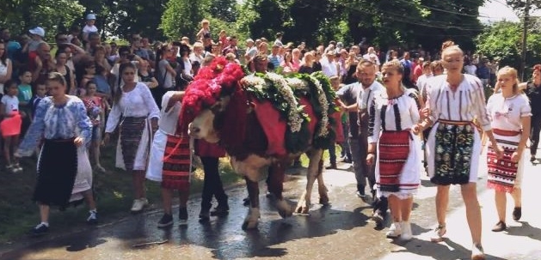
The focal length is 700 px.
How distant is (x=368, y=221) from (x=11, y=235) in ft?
13.7

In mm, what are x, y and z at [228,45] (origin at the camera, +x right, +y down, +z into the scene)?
(-1068, -2135, 17609)

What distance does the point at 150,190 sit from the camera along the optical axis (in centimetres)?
1019

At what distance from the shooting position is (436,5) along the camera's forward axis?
40.6 meters

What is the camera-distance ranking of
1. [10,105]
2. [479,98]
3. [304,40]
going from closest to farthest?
[479,98] → [10,105] → [304,40]

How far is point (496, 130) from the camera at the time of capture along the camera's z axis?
794 cm

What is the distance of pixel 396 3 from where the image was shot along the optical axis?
35223mm

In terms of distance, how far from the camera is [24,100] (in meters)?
10.5

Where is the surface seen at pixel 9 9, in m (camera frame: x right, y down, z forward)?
(-3.73, -1.72, 9.92)

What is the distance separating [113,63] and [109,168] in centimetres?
270

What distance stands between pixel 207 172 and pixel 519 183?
369 cm

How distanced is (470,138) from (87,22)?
10258 mm

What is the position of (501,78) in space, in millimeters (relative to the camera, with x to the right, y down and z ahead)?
(2601, -582, 7845)

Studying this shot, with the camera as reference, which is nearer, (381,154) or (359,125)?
(381,154)

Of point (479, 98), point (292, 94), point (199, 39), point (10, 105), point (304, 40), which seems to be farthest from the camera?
point (304, 40)

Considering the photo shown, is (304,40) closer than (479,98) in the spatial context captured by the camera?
No

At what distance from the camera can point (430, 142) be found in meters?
6.89

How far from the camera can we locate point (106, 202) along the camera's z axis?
9.41 meters

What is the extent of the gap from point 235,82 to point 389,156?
1.81 meters

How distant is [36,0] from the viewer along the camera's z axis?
1142cm

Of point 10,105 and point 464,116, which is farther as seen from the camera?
point 10,105

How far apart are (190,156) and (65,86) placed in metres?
1.67

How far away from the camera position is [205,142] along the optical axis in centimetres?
827
